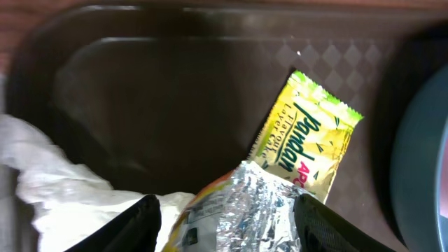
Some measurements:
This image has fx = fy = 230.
Lateral shift needed to align the end effector with the yellow-green wrapper at x=299, y=148 in cm? Answer: Right 4.8 cm.
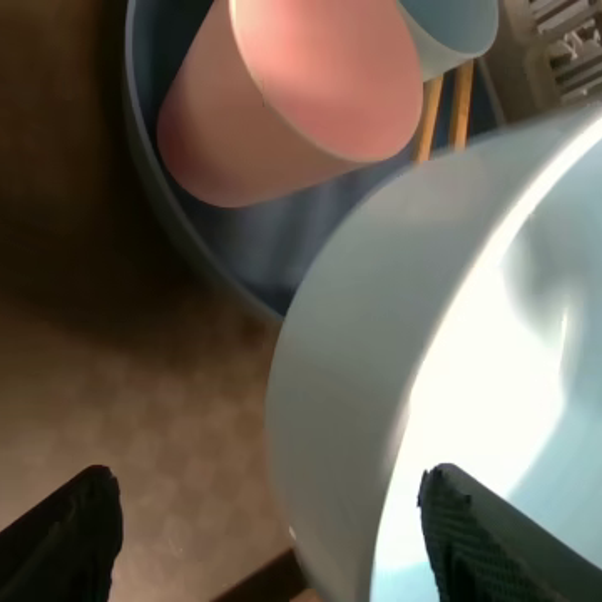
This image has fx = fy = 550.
Lateral shift needed to align the end effector with the pink cup at x=293, y=101 in cm? Answer: Right 0.8 cm.
